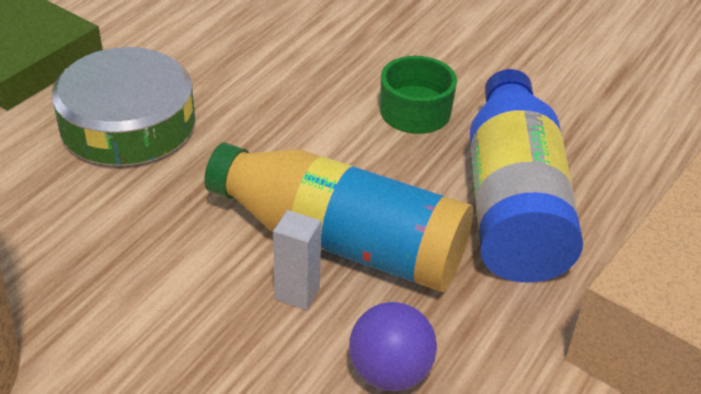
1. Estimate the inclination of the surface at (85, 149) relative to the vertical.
about 0 degrees
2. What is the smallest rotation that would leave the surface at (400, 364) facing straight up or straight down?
about 63 degrees
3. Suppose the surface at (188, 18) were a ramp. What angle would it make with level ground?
about 0 degrees
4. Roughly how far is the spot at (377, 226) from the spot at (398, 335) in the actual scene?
about 73 mm
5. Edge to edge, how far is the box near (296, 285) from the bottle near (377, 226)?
about 14 mm
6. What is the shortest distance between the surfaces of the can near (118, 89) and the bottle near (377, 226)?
about 45 mm
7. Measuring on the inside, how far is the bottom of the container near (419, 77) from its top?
about 22 mm
